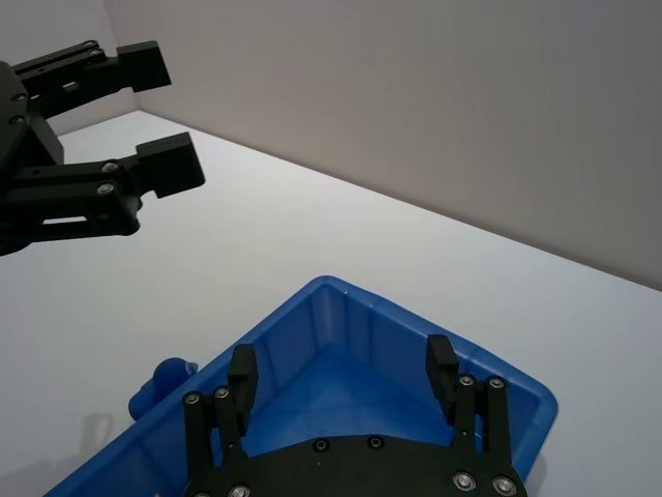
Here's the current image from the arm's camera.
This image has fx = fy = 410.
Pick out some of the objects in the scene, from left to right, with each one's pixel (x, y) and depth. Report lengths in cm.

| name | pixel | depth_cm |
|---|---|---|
| small blue object | [172, 373] | 28.8 |
| small blue object | [337, 357] | 33.4 |

